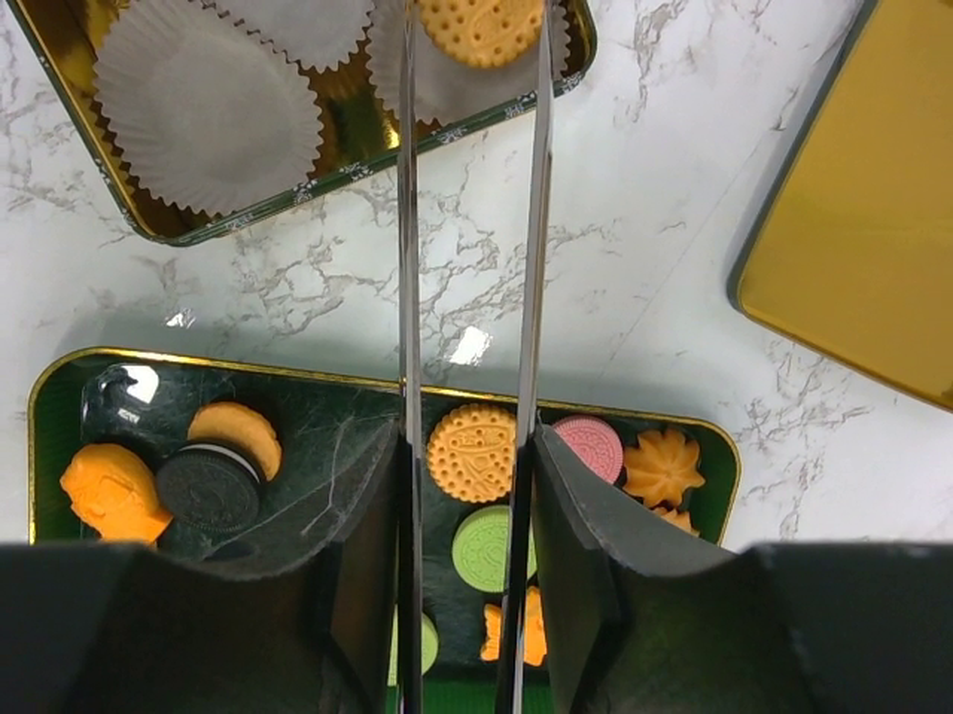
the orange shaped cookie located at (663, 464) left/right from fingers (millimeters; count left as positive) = -95
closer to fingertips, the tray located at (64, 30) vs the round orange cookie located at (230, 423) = round orange cookie
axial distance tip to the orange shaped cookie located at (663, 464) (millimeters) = 63
